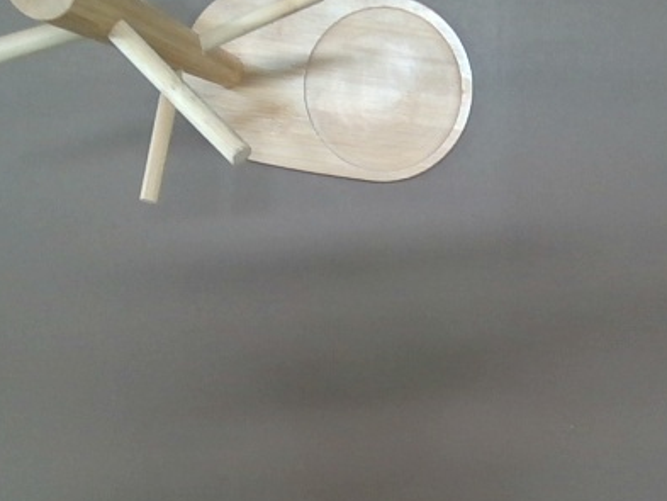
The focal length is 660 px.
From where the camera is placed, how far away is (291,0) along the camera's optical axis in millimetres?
383

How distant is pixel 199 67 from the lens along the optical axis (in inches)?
16.37

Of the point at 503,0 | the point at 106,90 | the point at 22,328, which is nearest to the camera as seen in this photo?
the point at 503,0

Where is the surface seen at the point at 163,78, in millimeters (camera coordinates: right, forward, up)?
(-65, 269, 66)

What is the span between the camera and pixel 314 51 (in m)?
0.506

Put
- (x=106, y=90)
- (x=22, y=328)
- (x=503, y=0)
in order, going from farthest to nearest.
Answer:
(x=22, y=328), (x=106, y=90), (x=503, y=0)

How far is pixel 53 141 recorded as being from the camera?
539 millimetres

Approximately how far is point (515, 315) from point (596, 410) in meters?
0.115

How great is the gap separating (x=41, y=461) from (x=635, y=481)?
0.527 metres

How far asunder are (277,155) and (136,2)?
9.13 inches

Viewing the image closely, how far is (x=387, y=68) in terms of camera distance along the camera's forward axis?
19.88 inches

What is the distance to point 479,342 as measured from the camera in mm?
540

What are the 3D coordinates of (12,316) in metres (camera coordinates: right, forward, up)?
(-0.262, 0.564, -0.056)

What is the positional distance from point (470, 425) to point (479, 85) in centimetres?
28.0

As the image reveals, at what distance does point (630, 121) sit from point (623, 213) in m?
0.071

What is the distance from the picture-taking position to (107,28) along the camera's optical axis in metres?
0.276

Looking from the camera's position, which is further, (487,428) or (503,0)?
(487,428)

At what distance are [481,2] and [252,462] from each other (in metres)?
0.418

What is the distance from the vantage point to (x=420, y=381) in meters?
0.548

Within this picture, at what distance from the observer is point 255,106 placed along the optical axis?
1.692 feet

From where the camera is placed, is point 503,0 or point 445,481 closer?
point 503,0

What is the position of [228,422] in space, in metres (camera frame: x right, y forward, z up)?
(-0.090, 0.566, -0.148)

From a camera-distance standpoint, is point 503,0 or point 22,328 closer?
point 503,0
